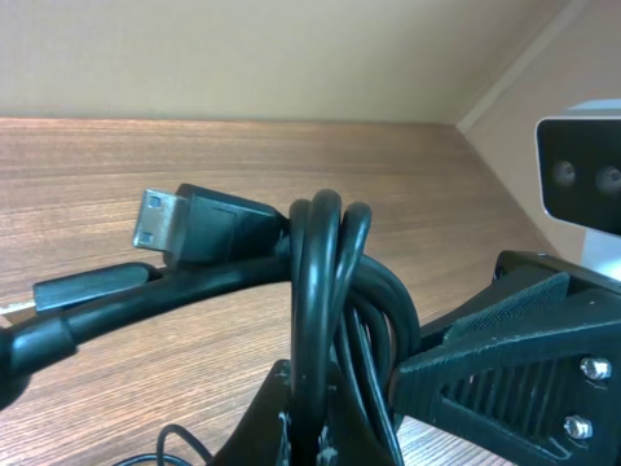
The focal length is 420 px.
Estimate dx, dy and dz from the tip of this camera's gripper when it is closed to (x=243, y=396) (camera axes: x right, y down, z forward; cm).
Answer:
(-6.4, 12.8, 31.7)

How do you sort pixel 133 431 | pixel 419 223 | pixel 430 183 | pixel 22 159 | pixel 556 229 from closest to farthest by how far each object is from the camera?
1. pixel 133 431
2. pixel 22 159
3. pixel 419 223
4. pixel 430 183
5. pixel 556 229

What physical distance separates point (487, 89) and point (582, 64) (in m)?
0.186

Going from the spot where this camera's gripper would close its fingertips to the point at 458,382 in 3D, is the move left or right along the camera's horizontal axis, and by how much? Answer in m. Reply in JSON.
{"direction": "right", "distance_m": 0.048}

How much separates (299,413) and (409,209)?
666 millimetres

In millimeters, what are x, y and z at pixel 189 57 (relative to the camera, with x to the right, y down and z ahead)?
(-155, -225, 535)

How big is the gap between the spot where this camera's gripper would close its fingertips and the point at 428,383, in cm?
5.2

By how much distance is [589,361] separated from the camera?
5.10 inches

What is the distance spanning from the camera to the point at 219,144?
23.98 inches

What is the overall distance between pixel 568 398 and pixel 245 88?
1.905 ft

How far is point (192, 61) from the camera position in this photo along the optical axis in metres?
0.541

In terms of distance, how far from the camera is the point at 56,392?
1.137 ft

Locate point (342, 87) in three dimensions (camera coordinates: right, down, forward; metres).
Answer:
(0.053, -0.245, 0.707)

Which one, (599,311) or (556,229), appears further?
(556,229)

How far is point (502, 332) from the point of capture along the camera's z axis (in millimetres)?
132

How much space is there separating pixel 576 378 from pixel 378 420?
0.066 metres

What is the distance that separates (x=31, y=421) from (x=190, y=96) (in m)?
0.431

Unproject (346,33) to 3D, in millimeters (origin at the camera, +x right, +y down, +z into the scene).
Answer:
(52, -295, 617)

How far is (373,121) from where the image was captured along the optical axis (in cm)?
83.1

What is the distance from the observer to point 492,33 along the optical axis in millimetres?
763

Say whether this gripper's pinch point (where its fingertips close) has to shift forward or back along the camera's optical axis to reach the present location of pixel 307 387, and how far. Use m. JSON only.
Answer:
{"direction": "back", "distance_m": 0.020}

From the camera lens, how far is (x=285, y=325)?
48.0 cm

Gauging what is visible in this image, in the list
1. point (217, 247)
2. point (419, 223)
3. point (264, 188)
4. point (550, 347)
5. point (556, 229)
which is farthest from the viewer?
point (556, 229)

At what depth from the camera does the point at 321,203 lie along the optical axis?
9.2 cm

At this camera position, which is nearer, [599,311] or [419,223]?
[599,311]

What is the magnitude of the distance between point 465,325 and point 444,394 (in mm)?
25
